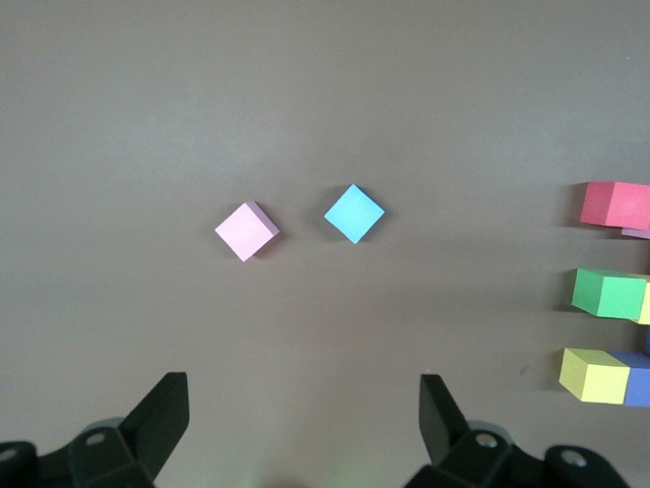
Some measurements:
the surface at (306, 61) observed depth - 57.8 cm.
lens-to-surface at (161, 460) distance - 12.7 cm.
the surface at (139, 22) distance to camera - 57.6 cm.
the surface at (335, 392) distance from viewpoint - 65.9 cm.
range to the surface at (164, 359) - 65.9 cm.
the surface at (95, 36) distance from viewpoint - 58.1 cm.
